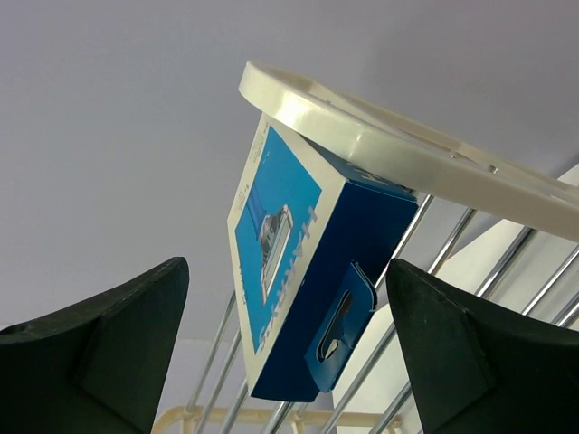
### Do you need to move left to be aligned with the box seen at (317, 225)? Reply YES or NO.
NO

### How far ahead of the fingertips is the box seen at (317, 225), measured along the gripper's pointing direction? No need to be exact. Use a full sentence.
Counting only the direction the gripper points, the box seen at (317, 225) is ahead of the jaw tips by 1 cm.

